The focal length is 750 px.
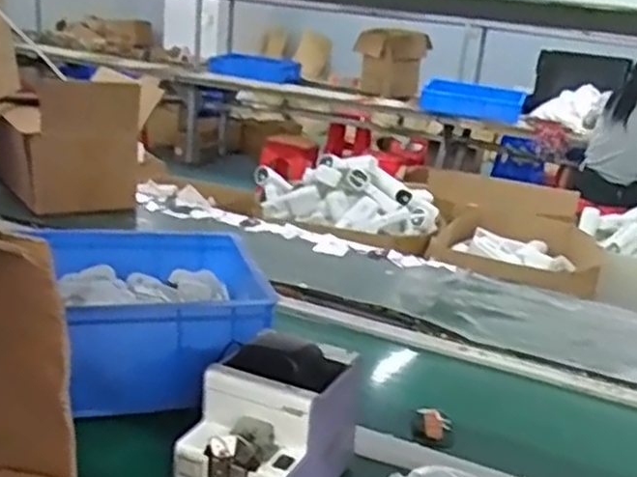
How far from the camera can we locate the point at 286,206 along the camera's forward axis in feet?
7.74

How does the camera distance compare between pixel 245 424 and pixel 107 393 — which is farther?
pixel 107 393

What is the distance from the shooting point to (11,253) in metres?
0.58

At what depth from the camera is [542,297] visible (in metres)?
1.48

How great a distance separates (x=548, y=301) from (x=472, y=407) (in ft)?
1.88

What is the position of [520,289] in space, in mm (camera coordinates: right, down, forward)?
(408, 104, 1501)

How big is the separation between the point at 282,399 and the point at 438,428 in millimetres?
283

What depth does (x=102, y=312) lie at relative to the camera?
34.30 inches

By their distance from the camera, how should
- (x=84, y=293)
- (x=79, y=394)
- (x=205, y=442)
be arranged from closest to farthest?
(x=205, y=442)
(x=79, y=394)
(x=84, y=293)

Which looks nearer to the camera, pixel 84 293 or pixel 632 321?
pixel 84 293

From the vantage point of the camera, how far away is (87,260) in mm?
1144

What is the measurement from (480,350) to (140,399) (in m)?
0.56

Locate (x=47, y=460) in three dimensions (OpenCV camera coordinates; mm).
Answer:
(-245, 201, 671)

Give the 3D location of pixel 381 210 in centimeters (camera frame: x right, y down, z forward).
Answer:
(18.8, -8.1, 224.5)

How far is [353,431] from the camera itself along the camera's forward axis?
2.723 ft

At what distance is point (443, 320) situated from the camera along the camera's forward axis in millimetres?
1284

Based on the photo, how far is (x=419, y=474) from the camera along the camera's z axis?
604 mm

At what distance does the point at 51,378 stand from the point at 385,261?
3.385 ft

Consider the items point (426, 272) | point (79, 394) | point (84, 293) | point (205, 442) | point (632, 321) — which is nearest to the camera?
point (205, 442)

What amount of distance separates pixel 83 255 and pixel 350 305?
1.415 feet

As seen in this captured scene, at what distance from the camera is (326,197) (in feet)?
7.70

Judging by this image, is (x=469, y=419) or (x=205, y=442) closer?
(x=205, y=442)

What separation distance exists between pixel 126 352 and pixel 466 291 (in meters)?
0.77
